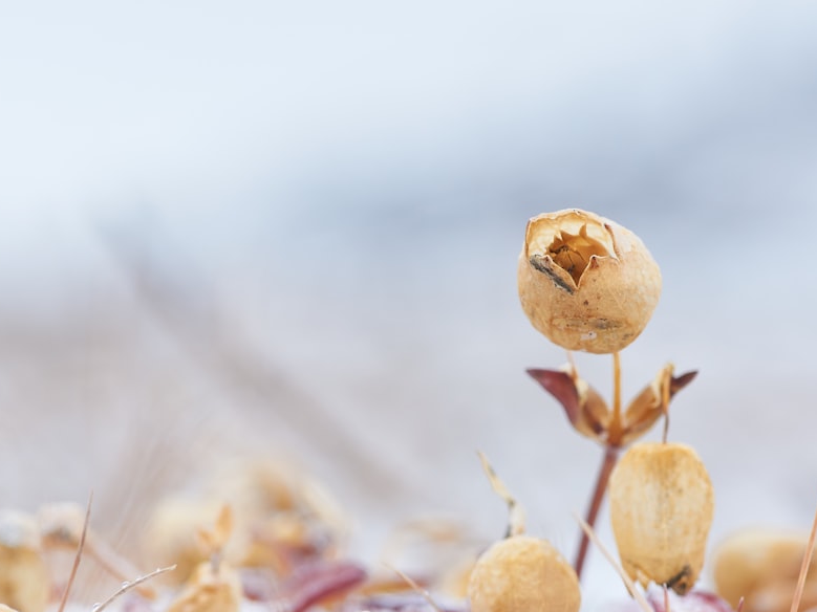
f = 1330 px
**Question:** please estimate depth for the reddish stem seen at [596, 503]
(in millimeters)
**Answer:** Somewhere near 140 mm.

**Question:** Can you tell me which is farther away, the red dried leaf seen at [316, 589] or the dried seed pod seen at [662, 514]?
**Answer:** That's the red dried leaf.

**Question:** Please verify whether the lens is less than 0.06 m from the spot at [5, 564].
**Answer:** No.

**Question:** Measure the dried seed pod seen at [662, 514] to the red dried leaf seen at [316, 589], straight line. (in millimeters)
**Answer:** About 56 mm, straight-line.

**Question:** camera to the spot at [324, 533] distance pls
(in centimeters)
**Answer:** Roughly 21.0 cm from the viewpoint.

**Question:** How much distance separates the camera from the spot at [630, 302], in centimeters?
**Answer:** It's 11.7 cm away.

